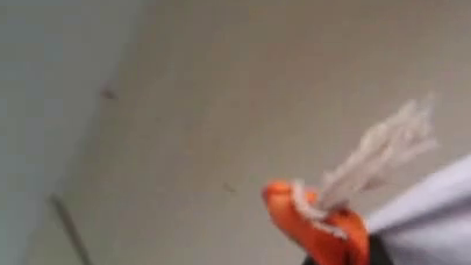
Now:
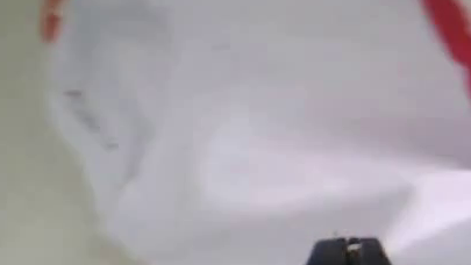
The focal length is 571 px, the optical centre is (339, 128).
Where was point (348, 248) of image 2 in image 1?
on the gripper
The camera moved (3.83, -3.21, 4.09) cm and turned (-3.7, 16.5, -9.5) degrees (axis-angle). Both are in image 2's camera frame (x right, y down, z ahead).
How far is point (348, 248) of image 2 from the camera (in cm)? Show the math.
Match in image 1: it moves with the camera, so can't triangulate
Estimated depth ≈ 11.0 cm
